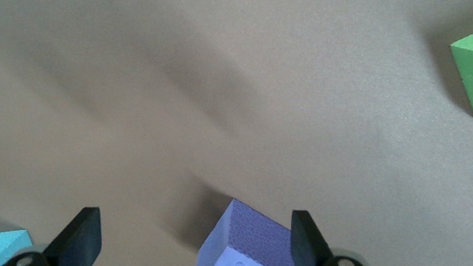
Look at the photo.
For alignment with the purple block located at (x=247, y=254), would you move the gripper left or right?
Right.

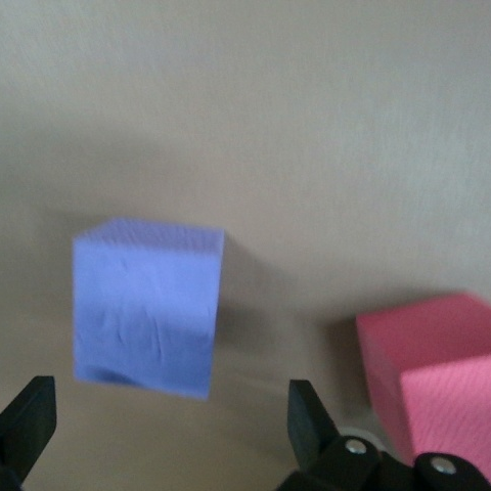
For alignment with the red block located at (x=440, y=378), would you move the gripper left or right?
Right.

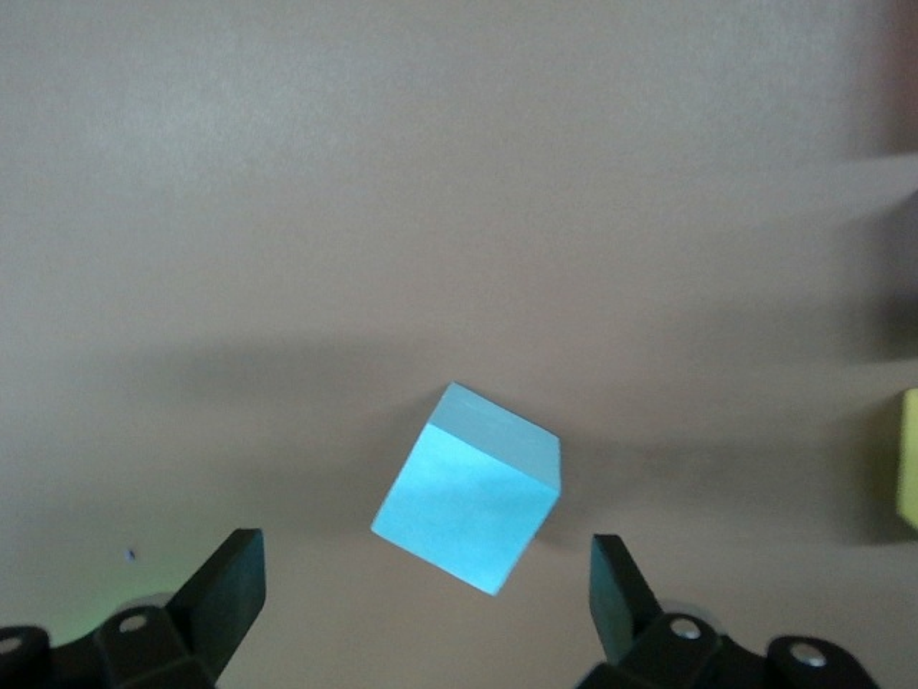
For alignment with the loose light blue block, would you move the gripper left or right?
Right.

